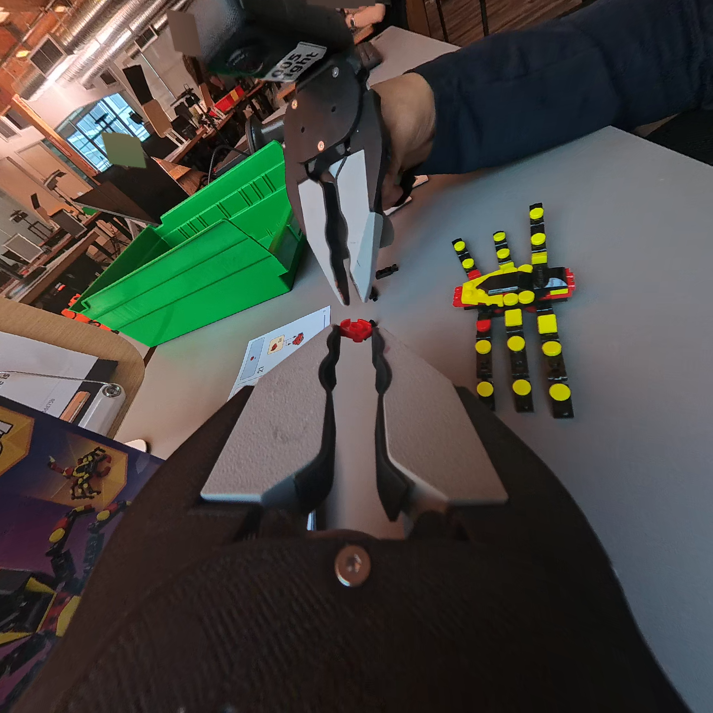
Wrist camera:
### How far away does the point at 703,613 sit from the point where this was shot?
95 millimeters.

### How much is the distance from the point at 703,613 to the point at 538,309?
137 millimeters.

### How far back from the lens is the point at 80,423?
213 millimeters.

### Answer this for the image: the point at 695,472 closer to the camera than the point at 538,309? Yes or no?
Yes.

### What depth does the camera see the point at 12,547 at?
128 millimeters.

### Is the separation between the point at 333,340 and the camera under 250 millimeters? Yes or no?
Yes.

